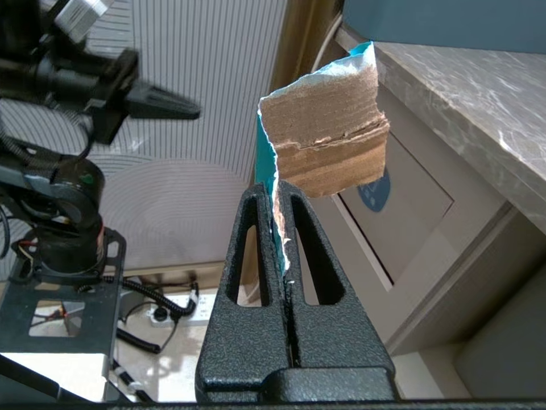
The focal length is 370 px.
Along the camera's viewing axis, point (515, 152) is 0.382 metres out.
Measured from the camera, point (39, 288) is 0.510 metres away.
The distance from the camera to point (461, 52) is 0.621 metres.
